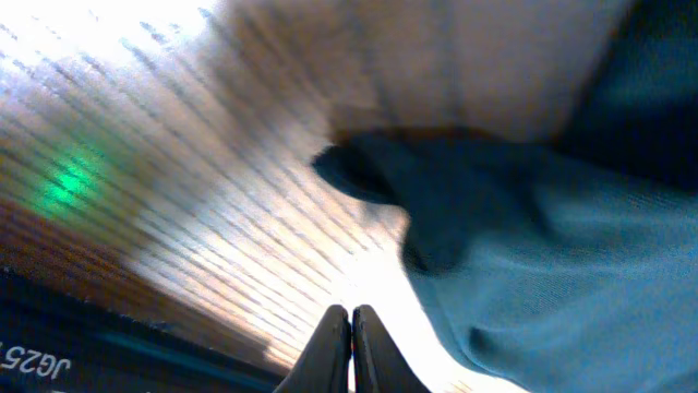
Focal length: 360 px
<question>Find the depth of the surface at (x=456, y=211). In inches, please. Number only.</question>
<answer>4.2</answer>
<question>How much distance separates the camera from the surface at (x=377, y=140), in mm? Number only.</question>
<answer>93</answer>
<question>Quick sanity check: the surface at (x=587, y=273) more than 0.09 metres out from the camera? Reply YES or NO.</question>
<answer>YES</answer>
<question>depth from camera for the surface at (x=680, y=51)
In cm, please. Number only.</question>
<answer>8.4</answer>
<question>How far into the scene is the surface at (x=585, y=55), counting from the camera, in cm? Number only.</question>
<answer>8.5</answer>
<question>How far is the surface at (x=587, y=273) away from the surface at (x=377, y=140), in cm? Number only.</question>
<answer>10.1</answer>
